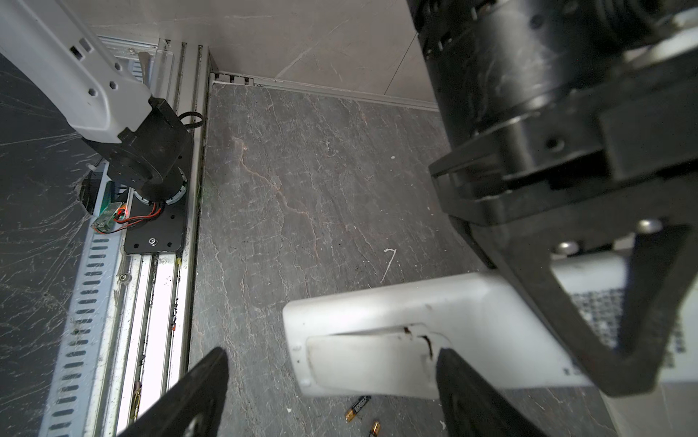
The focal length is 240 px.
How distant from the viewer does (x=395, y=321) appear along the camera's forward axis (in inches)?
4.51

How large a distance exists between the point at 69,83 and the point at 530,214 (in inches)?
12.81

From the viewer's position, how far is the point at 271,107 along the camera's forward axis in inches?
20.00

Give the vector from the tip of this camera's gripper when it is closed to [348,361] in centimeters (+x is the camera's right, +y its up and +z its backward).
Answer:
(0.8, -1.5, -2.5)

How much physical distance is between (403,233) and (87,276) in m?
0.482

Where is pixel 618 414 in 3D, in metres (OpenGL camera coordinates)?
(0.530, -0.338, -0.454)

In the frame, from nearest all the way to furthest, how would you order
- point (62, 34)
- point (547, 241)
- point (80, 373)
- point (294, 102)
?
1. point (547, 241)
2. point (62, 34)
3. point (80, 373)
4. point (294, 102)

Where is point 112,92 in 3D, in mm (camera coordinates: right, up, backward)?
(-204, 110, -226)

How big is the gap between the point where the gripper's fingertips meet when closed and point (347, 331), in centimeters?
2.7

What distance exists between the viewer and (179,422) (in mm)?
59

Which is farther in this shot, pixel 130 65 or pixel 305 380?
pixel 130 65

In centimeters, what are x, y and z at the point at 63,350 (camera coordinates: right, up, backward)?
(-31.4, -14.3, -28.3)

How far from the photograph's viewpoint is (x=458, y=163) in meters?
0.092

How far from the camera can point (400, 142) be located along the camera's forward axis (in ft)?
1.864

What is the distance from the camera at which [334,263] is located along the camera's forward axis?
415mm

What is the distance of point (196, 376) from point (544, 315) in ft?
0.389

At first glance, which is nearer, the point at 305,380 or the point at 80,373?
the point at 305,380

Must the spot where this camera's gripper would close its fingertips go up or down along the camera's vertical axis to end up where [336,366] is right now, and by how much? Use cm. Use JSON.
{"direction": "down", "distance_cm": 1.8}

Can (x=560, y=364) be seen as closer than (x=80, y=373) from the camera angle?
Yes

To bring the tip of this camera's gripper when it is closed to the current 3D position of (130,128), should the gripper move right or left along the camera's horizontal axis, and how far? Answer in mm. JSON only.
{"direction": "left", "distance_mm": 203}

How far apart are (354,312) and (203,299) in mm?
302

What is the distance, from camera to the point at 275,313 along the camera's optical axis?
362 mm

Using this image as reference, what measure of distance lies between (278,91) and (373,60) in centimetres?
25.4

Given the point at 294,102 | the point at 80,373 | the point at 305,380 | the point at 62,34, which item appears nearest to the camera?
the point at 305,380

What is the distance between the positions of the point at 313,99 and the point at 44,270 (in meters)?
0.504

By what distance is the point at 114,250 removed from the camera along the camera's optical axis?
33.4cm

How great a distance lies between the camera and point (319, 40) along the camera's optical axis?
545 millimetres
